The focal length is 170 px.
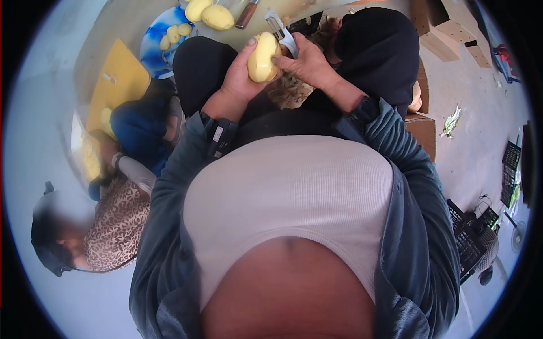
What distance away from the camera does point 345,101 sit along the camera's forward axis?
0.24 m

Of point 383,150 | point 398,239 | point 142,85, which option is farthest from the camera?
point 142,85

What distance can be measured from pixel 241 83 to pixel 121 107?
1.786 ft

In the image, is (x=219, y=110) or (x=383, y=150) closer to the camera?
(x=383, y=150)

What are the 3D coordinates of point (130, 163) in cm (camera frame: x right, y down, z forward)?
(-44.3, -0.4, 42.5)

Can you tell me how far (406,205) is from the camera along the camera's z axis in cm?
14.0

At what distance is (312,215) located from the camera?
14.2 centimetres

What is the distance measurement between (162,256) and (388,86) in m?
0.41

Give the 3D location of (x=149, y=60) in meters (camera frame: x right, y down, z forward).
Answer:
(-0.585, -0.515, 0.584)

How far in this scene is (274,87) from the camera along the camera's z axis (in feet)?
2.04

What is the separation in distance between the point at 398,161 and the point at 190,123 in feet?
1.15

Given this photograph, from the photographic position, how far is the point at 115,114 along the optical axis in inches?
17.57

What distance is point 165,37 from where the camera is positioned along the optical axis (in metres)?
0.58

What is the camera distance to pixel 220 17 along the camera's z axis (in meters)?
0.33

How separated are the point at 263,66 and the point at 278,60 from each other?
0.03 metres

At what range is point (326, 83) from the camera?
243mm

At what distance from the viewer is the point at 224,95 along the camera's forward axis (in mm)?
286

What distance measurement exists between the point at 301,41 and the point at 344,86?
4.26 inches

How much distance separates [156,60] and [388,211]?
1012 millimetres

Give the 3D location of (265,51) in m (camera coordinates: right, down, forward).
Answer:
(-0.005, -0.201, 0.260)

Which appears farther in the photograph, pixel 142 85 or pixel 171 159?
pixel 142 85

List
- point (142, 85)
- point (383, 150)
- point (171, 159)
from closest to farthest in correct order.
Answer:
1. point (383, 150)
2. point (171, 159)
3. point (142, 85)
